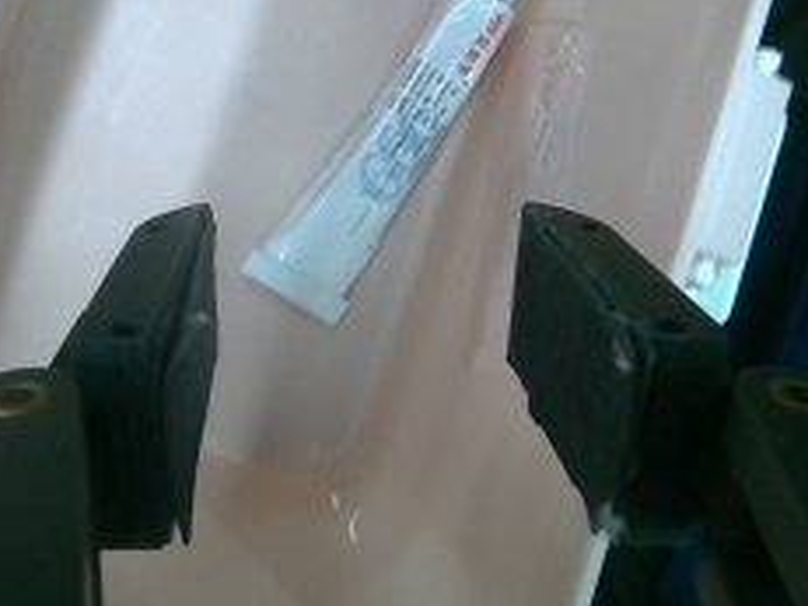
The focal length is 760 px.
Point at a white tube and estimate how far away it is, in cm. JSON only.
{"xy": [400, 141], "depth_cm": 23.2}
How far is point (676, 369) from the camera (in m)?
0.071
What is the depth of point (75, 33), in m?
0.231
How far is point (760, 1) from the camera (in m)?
0.126
